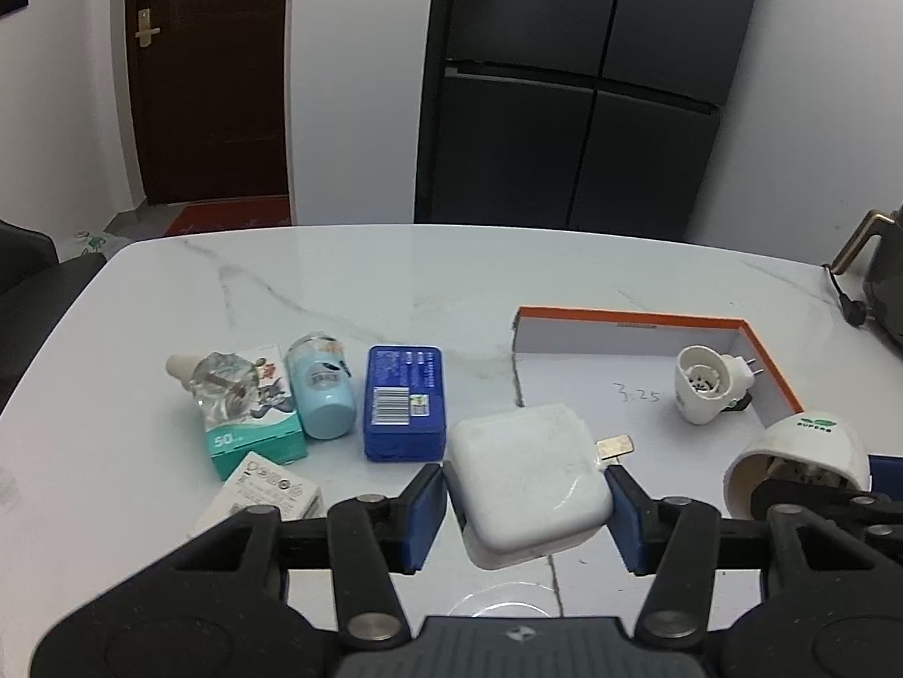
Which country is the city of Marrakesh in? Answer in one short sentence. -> Marrakesh is in Morocco.
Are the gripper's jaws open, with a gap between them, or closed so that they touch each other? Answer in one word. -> Open
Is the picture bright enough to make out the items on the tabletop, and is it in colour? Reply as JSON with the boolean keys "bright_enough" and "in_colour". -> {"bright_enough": true, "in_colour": true}
What's the actual width across the white square adapter at (526, 480)? -> I'd put it at 4.3 cm.
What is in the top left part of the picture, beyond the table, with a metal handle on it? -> A dark brown door
